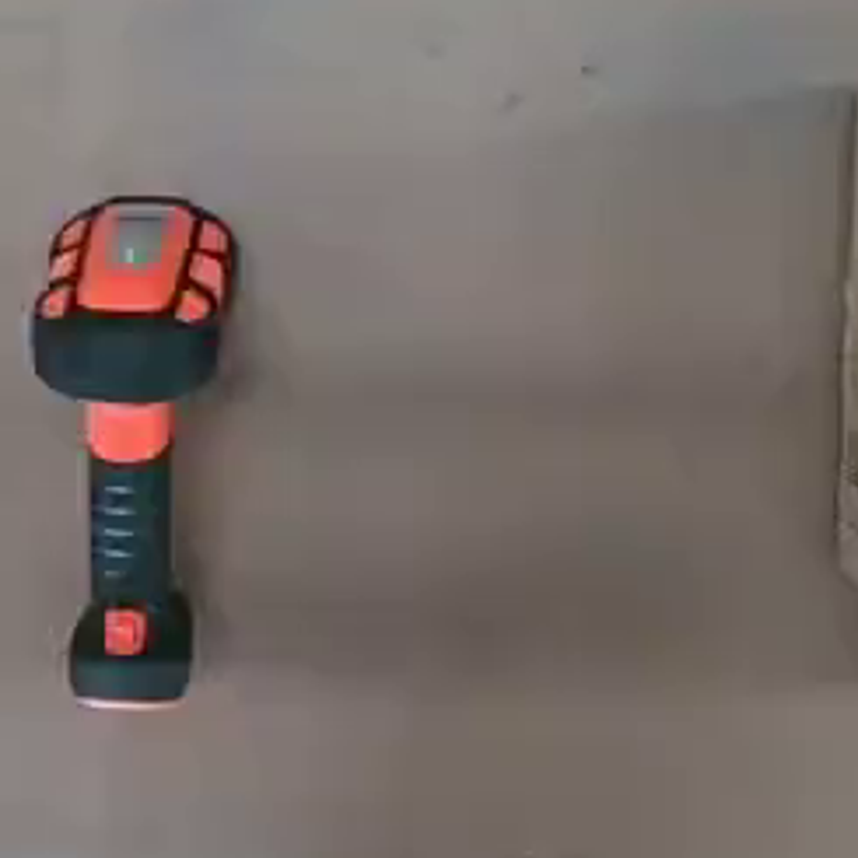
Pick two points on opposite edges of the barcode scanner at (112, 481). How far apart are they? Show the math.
True size ≈ 19.9 cm
Endpoints: (87, 701), (145, 197)
Size in the image = √((145 − 87)² + (701 − 197)²) = 507 px
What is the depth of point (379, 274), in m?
0.558
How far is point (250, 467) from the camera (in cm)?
58.0
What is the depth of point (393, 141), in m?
0.545
